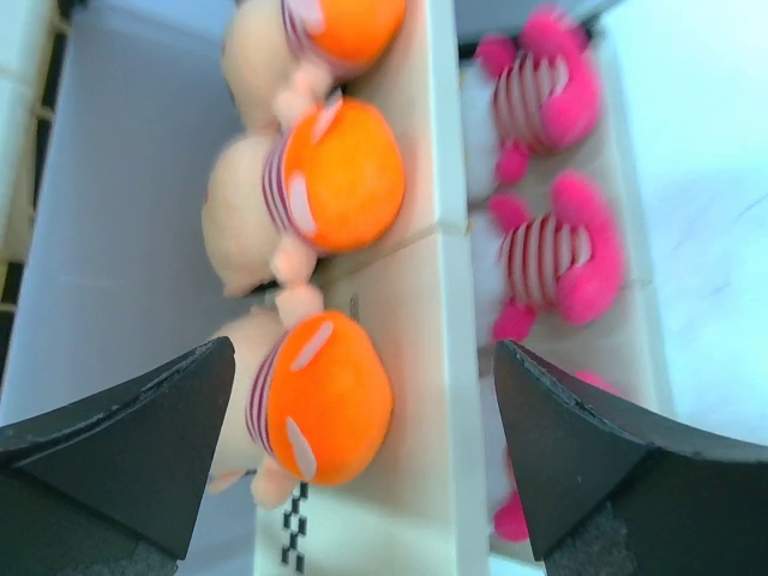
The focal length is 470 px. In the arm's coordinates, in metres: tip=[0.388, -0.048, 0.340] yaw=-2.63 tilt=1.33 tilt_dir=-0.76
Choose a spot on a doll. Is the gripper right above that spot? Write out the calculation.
Doll: at (532, 99)
Going straight down, the gripper lands at: (711, 404)
Error right in the image ≈ -0.062 m
Error up in the image ≈ 0.256 m
Image right, in the arm's axes = (cos(yaw), sin(yaw)) = (cos(-2.63), sin(-2.63)) = (-0.872, -0.490)
Image up, in the arm's axes = (-sin(yaw), cos(yaw)) = (0.490, -0.872)
Move = error right · image right + error up · image up = -0.062 · (-0.872, -0.490) + 0.256 · (0.490, -0.872) = (0.180, -0.193) m
New position = tip + move = (0.388, -0.048) + (0.180, -0.193) = (0.568, -0.241) m
Length of the move = √(0.180² + (-0.193)²) = 0.264 m
Lined up (within 0.02 m)? 0.264 ≥ 0.02, so no
